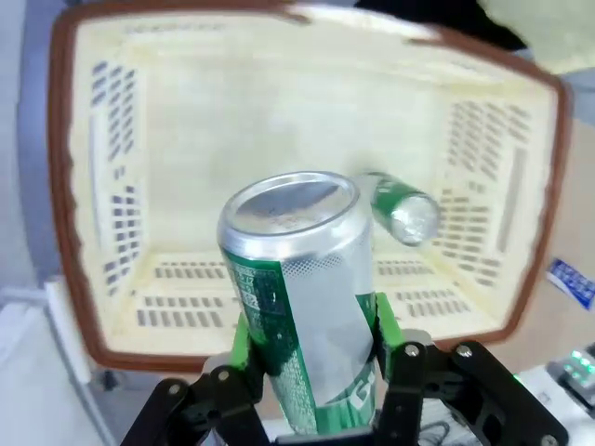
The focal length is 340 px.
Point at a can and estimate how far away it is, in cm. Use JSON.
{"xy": [294, 234], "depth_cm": 9.6}
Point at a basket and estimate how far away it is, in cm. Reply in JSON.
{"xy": [184, 102], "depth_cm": 34.8}
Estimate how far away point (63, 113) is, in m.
0.16
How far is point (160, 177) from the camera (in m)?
0.37
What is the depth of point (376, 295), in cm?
14.6
